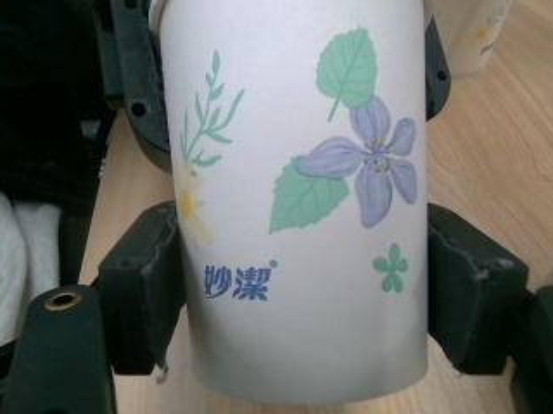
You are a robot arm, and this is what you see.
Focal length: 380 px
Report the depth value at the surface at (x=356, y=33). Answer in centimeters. About 6.8 cm.
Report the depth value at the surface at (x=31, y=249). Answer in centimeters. About 27.6 cm.
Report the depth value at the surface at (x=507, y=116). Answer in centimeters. About 26.8 cm.
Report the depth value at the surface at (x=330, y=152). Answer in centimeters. About 7.0 cm.
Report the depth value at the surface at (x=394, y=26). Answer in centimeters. About 7.1 cm.
